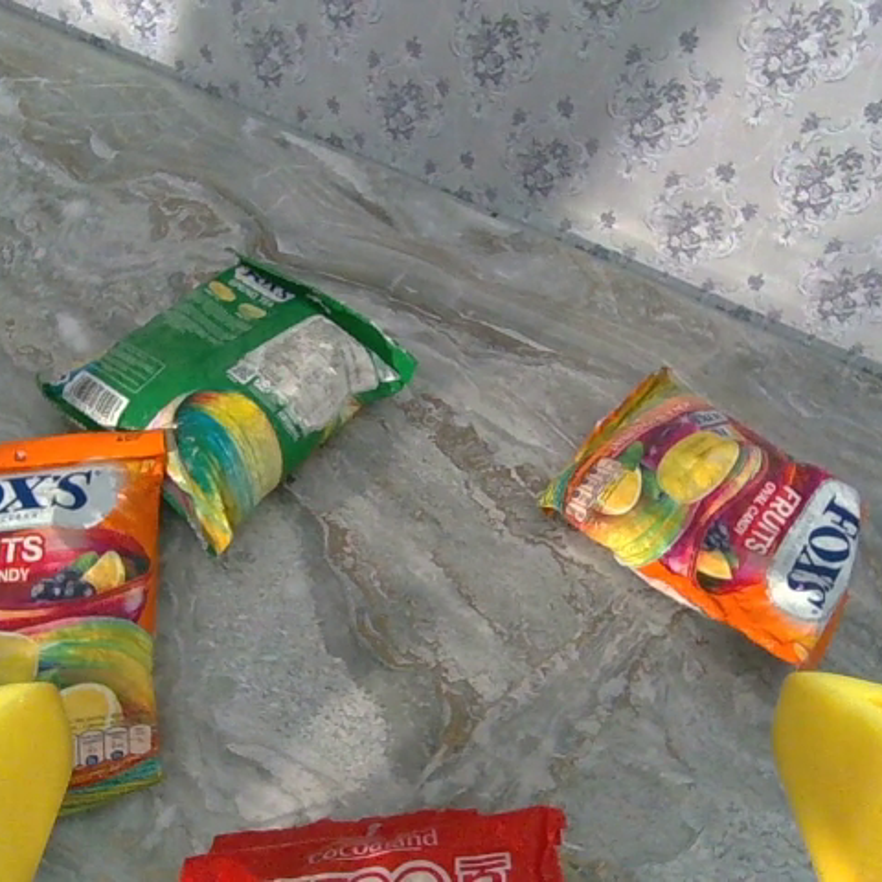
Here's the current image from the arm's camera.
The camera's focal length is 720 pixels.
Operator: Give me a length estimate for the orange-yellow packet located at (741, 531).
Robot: around 14.5 cm
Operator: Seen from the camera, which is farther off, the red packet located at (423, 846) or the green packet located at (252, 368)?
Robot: the green packet
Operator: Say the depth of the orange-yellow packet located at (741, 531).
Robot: around 35.7 cm
